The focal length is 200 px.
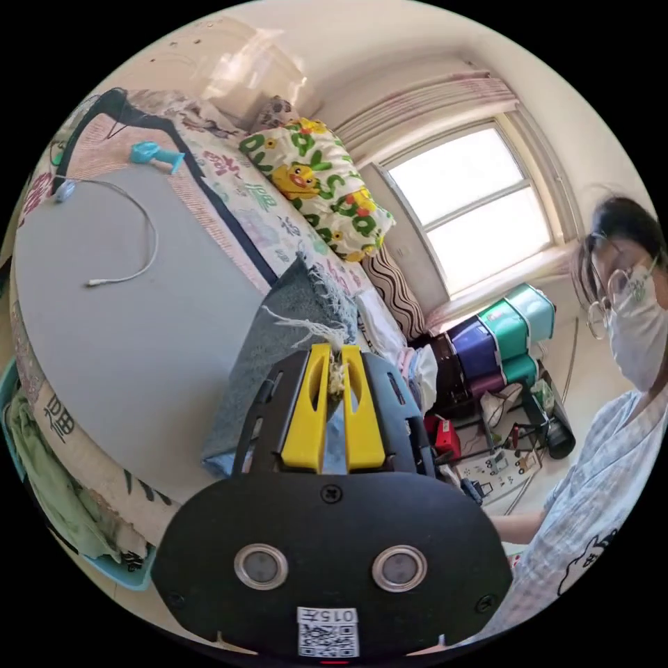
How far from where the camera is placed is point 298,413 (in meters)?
0.077

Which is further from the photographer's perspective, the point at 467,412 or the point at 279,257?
the point at 467,412

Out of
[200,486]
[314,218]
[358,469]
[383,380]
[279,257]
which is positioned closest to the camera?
[358,469]

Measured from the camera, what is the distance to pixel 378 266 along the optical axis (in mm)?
1394

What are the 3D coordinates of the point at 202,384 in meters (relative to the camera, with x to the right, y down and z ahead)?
(-0.204, 0.068, 0.254)

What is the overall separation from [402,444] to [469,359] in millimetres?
1719

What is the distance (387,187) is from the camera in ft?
4.413

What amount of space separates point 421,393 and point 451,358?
72.7cm

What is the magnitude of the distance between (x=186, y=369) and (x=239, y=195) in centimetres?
60.5

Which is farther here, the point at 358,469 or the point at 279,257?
the point at 279,257

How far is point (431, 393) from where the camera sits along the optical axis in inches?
36.25

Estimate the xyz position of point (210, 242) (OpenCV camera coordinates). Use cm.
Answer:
(-28.4, -22.1, 35.7)

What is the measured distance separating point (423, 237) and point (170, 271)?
185.7 centimetres

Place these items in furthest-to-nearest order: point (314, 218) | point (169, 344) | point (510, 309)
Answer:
point (510, 309) > point (314, 218) > point (169, 344)

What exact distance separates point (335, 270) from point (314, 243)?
0.165 m

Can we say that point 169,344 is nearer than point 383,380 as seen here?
No

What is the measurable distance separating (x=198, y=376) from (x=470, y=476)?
1872 millimetres

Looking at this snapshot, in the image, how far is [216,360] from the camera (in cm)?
29.1

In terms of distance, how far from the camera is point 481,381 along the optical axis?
1.435 m

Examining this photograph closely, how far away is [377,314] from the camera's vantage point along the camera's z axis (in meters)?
0.914

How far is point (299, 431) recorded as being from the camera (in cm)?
7.0

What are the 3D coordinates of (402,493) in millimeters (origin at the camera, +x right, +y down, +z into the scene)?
(19, 44, 44)

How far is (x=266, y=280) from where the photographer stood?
473mm
